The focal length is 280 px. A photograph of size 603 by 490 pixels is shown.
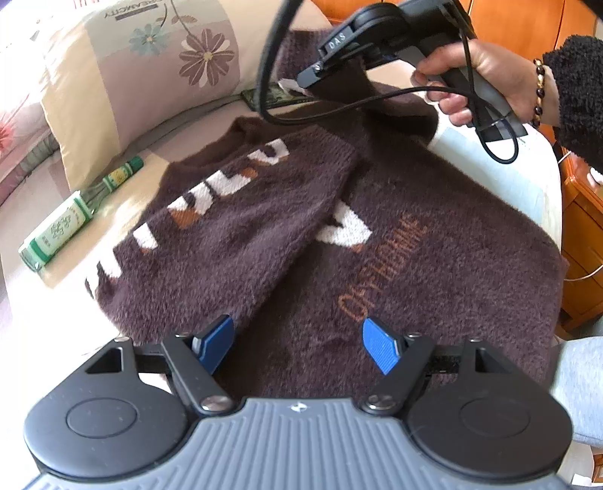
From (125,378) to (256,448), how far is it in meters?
0.044

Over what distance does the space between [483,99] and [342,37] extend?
0.117m

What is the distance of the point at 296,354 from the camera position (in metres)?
0.243

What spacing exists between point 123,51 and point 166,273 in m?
0.340

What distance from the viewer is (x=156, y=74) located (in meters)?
0.320

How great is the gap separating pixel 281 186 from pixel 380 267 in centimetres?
15.0

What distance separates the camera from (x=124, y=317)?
0.739 feet

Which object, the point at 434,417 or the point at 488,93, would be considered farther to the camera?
the point at 488,93

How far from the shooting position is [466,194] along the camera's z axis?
1.140 ft

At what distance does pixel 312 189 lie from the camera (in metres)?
0.329

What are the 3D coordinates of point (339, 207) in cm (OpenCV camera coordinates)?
(4.4, -4.9, 32.3)

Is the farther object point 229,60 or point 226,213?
point 229,60

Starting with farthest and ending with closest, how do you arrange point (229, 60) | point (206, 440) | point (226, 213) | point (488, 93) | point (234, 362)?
1. point (229, 60)
2. point (226, 213)
3. point (234, 362)
4. point (488, 93)
5. point (206, 440)

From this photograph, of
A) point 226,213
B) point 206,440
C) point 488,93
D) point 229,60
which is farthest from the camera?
point 229,60

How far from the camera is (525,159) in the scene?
441 mm

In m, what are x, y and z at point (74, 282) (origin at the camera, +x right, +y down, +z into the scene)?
(-0.287, 0.040, 0.267)

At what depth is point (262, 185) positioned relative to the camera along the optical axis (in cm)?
32.9

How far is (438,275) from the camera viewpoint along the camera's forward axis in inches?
11.37

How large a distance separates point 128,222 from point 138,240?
79 millimetres

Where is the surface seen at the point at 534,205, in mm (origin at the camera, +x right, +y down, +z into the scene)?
(415, -79, 369)

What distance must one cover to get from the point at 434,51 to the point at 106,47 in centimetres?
42.2

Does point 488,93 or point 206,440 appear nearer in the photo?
point 206,440

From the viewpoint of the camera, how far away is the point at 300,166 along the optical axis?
1.147ft
